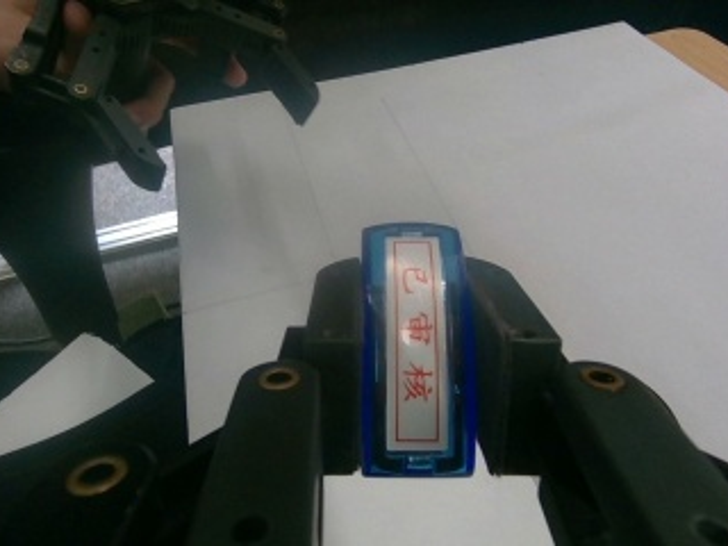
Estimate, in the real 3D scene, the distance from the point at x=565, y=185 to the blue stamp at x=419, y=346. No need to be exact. Approx. 13 in
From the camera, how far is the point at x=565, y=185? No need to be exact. Approx. 15 in
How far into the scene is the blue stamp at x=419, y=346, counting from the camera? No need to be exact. Approx. 3 in
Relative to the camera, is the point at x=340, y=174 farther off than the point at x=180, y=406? Yes
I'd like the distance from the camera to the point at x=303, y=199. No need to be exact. Approx. 15 in
